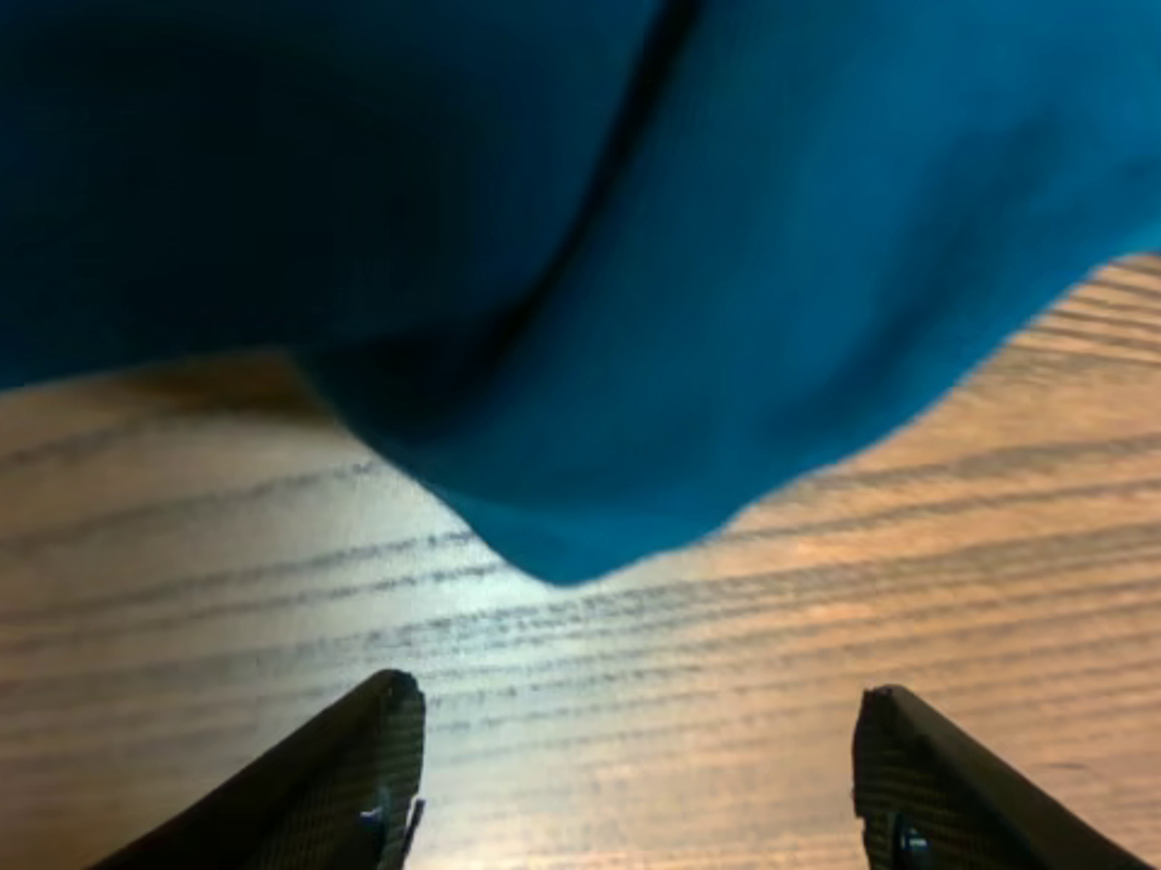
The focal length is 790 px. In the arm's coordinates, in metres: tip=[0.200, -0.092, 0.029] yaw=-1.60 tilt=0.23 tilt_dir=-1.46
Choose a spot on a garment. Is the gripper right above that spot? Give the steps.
Garment: at (630, 238)
Going straight down, the gripper lands at: (586, 539)
Gap right in the picture ≈ 0.008 m
Gap up in the picture ≈ 0.049 m
Picture right, in the arm's axes = (cos(yaw), sin(yaw)) = (cos(-1.60), sin(-1.60)) = (-0.029, -1.000)
Picture up, in the arm's axes = (-sin(yaw), cos(yaw)) = (1.000, -0.029)
Move = gap right × picture right + gap up × picture up = 0.008 × (-0.029, -1.000) + 0.049 × (1.000, -0.029) = (0.049, -0.009) m
Target = tip + move = (0.200, -0.092) + (0.049, -0.009) = (0.249, -0.101) m
Length of the move = √(0.049² + (-0.009)²) = 0.050 m
Lined up (within 0.02 m)? 0.050 ≥ 0.02, so no
